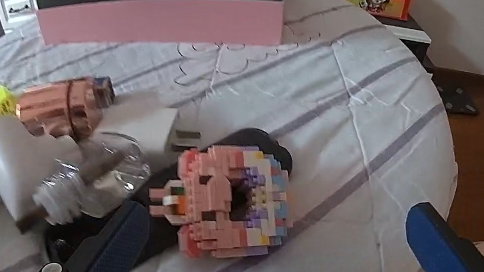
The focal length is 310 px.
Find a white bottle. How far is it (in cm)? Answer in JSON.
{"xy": [21, 160], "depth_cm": 11.1}
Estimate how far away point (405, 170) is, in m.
0.179
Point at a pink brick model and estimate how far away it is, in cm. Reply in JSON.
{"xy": [230, 207], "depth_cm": 12.5}
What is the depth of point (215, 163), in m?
0.131
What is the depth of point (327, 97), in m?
0.230
